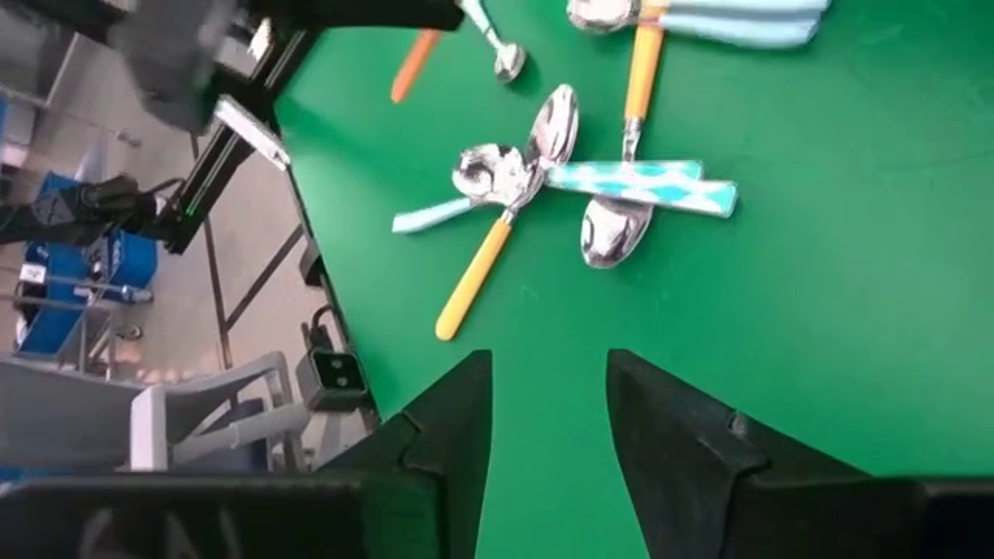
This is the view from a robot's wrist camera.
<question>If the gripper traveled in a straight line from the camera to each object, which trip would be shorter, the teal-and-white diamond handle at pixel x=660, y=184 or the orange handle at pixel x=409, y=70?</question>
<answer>The teal-and-white diamond handle.</answer>
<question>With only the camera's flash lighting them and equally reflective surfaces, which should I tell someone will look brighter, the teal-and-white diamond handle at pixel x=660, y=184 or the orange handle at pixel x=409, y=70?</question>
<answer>The teal-and-white diamond handle.</answer>
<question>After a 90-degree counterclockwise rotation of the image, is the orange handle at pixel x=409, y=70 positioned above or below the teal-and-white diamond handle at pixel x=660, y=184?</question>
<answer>Below.</answer>
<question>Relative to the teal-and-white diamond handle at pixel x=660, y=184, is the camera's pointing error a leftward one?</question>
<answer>Yes.</answer>
